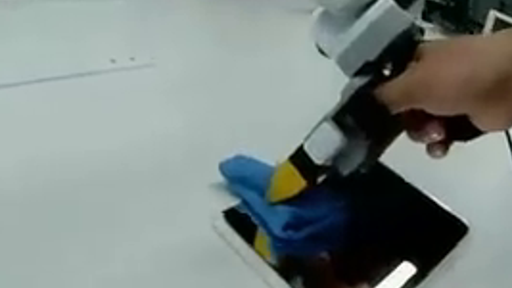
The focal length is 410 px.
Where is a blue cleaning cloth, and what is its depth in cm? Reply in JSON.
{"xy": [307, 223], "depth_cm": 32.3}
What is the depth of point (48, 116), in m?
0.48
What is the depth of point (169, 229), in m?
0.34
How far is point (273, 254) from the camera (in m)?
0.32
